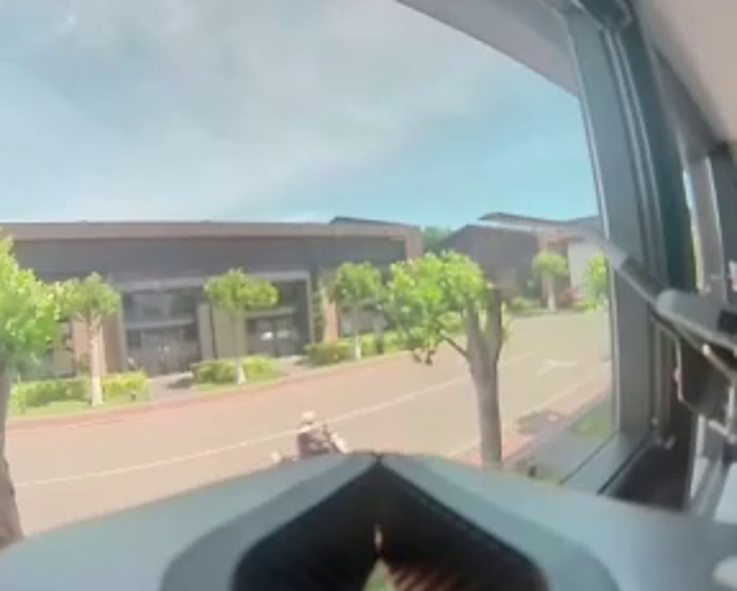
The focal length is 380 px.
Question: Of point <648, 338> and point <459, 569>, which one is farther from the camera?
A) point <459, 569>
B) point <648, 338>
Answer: B

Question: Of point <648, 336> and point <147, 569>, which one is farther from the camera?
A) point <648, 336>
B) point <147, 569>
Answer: A

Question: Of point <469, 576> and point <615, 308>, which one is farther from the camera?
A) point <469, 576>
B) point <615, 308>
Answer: B

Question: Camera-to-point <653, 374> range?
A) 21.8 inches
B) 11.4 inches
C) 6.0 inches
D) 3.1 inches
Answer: A

